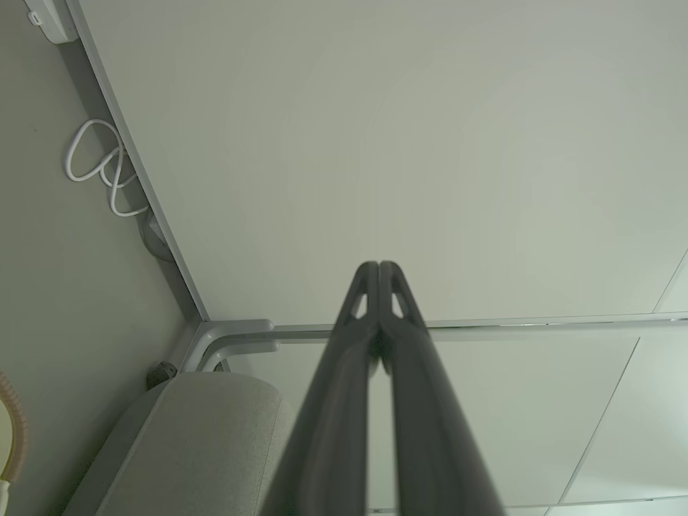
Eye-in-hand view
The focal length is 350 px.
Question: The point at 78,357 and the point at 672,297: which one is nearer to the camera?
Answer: the point at 78,357

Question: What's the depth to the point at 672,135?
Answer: about 57.0cm

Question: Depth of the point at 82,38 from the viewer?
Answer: about 59.1cm

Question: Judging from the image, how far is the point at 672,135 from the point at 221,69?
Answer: about 83.0cm

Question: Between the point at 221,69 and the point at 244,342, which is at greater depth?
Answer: the point at 244,342

